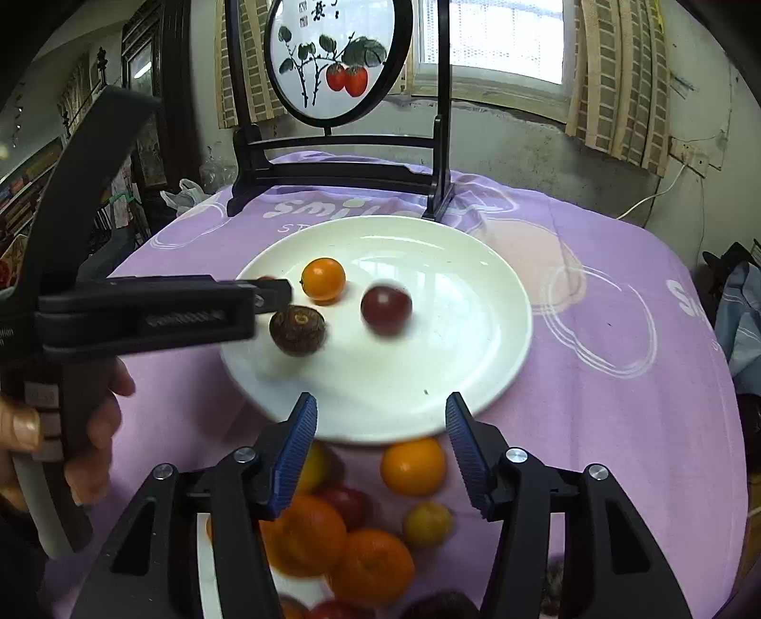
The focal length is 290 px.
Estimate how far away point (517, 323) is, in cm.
21.2
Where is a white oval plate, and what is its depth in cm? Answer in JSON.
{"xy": [466, 338], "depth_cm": 22.8}
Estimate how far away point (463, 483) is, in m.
0.159
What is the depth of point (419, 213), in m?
0.382
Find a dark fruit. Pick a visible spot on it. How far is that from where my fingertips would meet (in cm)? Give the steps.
Where the fingertips would meet: at (384, 405), depth: about 12.9 cm
Dark fruit: at (297, 329), depth: about 21.1 cm
Ahead = object depth - fingertip depth = 21.1 - 12.9 = 8.2 cm
Right of the fingertips: about -6.4 cm
Down from the fingertips: about -3.3 cm
Total distance = sqrt(ahead^2 + right^2 + down^2) = sqrt(8.2^2 + (-6.4)^2 + (-3.3)^2) = 10.9 cm
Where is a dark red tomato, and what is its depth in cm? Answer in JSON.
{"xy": [352, 504], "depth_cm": 13.5}
